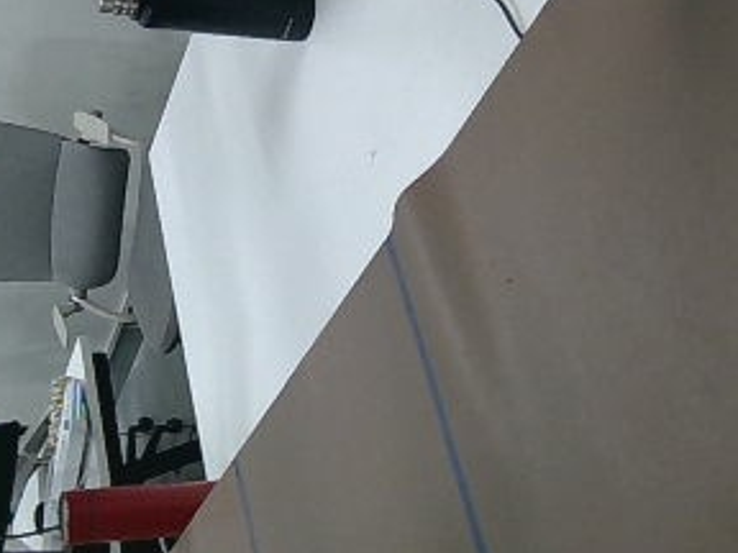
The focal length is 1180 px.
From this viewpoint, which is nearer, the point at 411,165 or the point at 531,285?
the point at 531,285

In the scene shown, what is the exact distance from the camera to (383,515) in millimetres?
889

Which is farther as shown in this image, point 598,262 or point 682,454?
point 598,262

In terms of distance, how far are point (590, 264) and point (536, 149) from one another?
8.5 centimetres

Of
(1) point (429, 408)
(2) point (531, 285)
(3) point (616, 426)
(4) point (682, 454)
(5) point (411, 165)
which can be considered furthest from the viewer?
(5) point (411, 165)

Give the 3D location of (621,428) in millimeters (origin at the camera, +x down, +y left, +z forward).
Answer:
(81, -133, 636)

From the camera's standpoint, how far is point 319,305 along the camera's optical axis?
1245 mm

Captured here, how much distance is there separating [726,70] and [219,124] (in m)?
1.038

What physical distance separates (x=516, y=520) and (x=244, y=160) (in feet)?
2.705

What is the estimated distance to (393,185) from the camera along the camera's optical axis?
110.1 cm

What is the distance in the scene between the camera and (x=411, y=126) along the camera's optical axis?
1.069 metres

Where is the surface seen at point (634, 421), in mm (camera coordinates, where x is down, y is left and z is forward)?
(76, -138, 625)

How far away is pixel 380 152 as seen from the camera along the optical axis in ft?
3.678

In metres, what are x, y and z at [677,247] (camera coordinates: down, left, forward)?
(-0.014, -0.152, 0.597)

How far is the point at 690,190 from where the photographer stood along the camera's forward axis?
0.587 meters

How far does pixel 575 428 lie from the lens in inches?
26.40

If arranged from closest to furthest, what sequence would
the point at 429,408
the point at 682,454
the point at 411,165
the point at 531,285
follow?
the point at 682,454
the point at 531,285
the point at 429,408
the point at 411,165

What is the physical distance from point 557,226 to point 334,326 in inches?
12.60

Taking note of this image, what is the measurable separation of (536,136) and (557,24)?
0.212ft

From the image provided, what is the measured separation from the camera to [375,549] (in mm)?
899

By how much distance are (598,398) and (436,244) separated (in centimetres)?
19.6

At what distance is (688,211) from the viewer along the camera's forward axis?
58.9 cm
